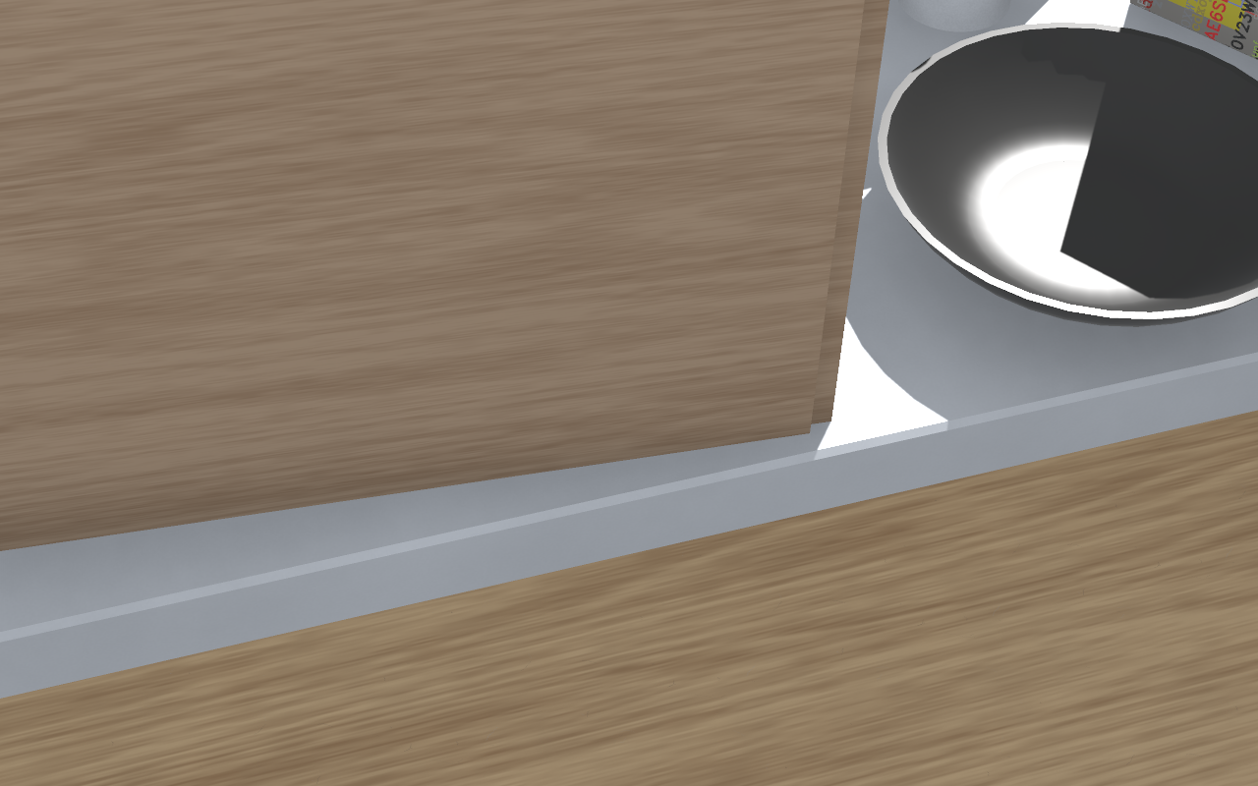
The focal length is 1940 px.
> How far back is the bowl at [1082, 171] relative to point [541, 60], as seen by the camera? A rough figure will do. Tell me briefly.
The bowl at [1082, 171] sits 20 centimeters further back.
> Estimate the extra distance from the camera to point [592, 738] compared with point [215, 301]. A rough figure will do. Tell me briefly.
The gap is 84 centimeters.
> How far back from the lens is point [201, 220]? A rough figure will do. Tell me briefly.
Roughly 48 centimeters.
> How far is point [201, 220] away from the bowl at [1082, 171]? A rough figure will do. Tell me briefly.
Around 32 centimeters.
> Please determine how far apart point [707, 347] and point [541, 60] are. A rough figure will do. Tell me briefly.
The distance is about 12 centimeters.
